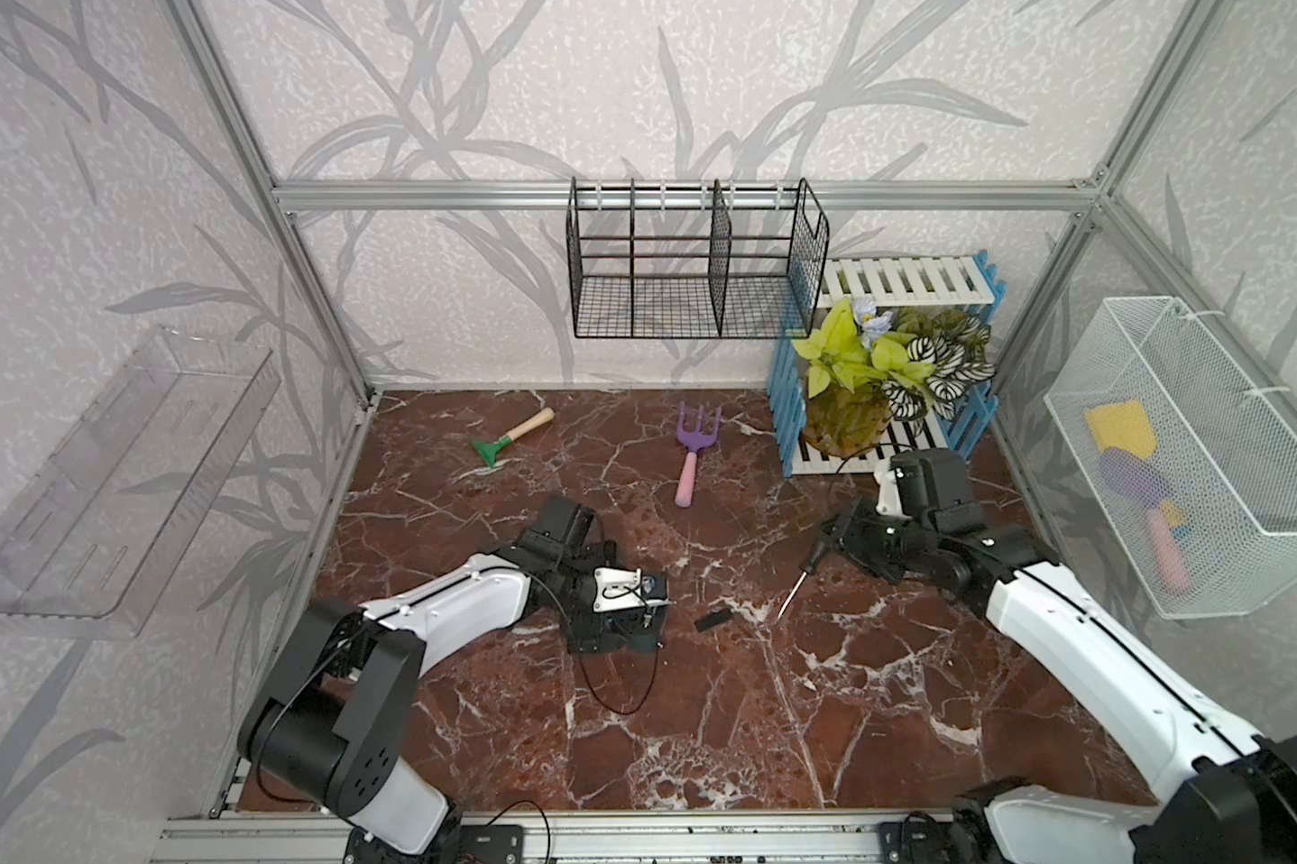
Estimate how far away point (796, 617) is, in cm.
94.5
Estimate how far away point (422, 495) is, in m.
1.081
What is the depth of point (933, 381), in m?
0.883
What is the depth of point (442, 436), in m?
1.162
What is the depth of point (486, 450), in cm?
113.6
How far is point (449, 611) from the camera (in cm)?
54.9
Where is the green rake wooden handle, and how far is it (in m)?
(487, 451), 1.133 m
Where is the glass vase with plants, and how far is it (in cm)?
(870, 371), 92.2 cm
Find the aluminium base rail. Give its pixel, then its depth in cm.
(250, 862), 76.4 cm
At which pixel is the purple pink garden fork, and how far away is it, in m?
(695, 439), 1.155 m
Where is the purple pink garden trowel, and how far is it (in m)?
(1123, 469), 0.894 m
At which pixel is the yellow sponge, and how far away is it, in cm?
(1128, 431), 86.0 cm
